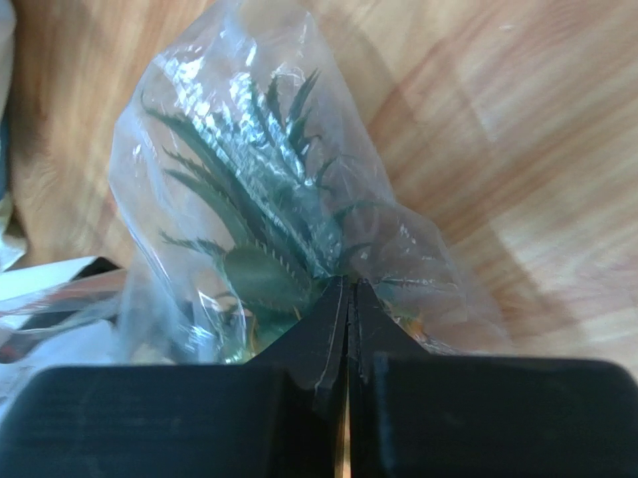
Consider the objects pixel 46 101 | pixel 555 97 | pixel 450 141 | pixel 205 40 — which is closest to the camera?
pixel 555 97

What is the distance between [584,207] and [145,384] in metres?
0.14

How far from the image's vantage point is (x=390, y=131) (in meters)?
0.17

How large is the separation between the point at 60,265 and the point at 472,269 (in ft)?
1.16

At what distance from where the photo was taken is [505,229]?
6.00 inches

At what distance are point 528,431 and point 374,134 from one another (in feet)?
0.49

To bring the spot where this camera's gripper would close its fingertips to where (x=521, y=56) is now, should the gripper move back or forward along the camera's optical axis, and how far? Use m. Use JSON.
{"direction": "back", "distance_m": 0.024}

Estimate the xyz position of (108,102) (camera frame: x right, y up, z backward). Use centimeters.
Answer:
(-13.6, 8.9, -28.7)

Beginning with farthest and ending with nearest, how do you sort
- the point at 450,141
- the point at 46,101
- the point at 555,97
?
the point at 46,101, the point at 450,141, the point at 555,97

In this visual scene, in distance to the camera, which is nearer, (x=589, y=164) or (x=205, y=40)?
(x=589, y=164)

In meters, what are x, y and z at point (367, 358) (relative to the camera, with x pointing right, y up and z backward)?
(0.009, -0.022, -0.079)

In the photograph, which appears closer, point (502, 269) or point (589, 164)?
point (589, 164)

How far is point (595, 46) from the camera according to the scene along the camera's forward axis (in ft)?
0.37

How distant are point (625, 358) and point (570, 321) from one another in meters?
0.02

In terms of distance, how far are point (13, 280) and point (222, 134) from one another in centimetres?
27.4

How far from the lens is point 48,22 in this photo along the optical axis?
0.29 m

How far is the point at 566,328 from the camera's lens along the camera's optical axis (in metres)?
0.15

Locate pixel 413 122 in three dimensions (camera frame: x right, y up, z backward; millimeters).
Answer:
(35, 43, -157)

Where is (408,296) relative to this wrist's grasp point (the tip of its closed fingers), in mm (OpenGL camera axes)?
(25, -5, -14)

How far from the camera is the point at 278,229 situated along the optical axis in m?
0.16

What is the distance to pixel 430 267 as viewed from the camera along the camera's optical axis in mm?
168

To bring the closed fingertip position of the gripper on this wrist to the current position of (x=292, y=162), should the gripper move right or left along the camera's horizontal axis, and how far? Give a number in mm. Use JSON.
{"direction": "left", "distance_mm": 19}

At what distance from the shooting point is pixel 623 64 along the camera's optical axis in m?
0.11

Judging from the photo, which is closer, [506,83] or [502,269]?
[506,83]

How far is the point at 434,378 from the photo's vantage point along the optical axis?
1.30 inches

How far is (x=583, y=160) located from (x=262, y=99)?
0.362 ft

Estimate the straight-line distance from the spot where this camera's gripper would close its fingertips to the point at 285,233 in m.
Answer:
0.03
